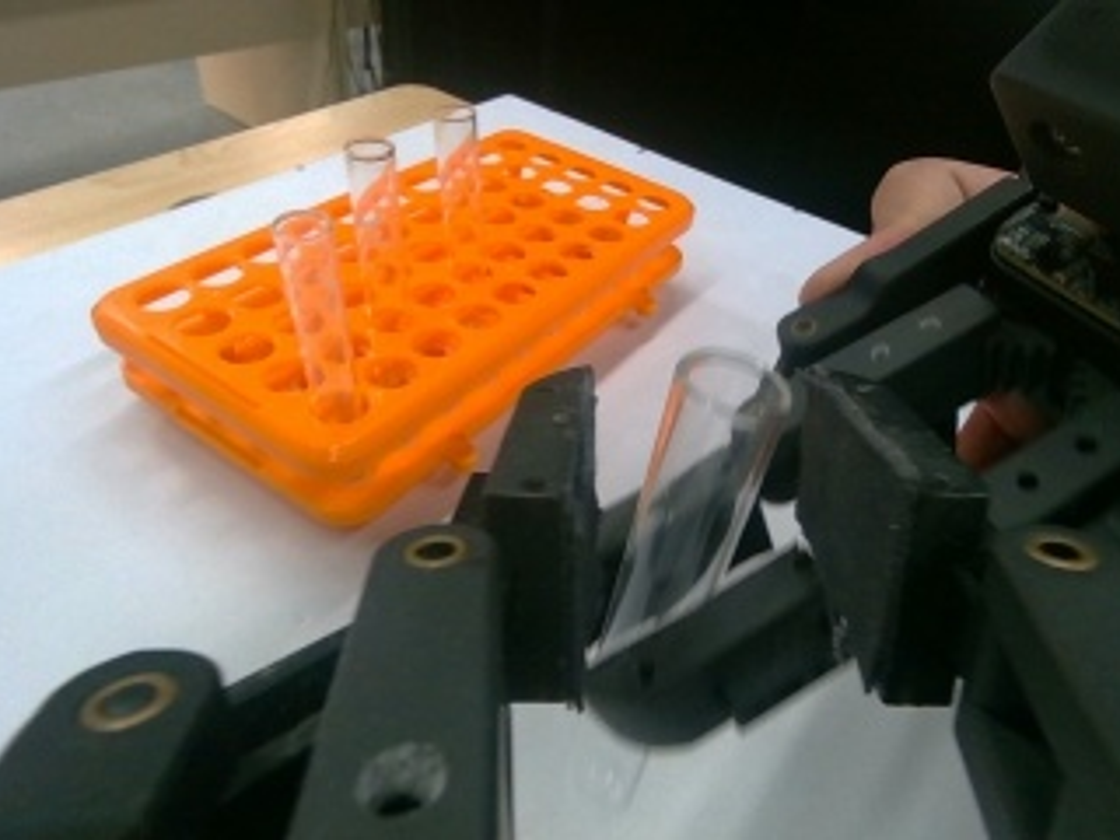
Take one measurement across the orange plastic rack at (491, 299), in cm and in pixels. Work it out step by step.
Real size: about 24.0 cm
Edge pixels: (185, 428), (690, 212)
Apparent size = sqrt((690 - 185)^2 + (428 - 212)^2) = 549 px
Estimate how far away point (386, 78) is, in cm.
141.9
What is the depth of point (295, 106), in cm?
181.7
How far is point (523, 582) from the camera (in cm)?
7.8
